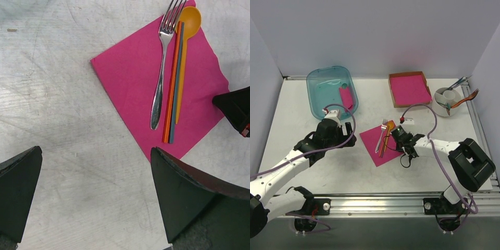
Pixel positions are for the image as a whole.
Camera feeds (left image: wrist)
Which way, and how far, should the hand shift sideways to be centered on the fork at (162, 73)?
(A) left by 91 millimetres
(B) right by 91 millimetres
(B) right by 91 millimetres
Is the fork at (162, 73) still farther away than 400 millimetres along the line the tool tip is pointing?
(A) Yes
(B) No
(B) No
The spoon at (189, 21), left of the hand or right of it?
(A) left
(B) right
(B) right
how far do I still have to push forward to be even with the spoon at (189, 21)
(A) 246 millimetres
(B) 439 millimetres
(A) 246 millimetres
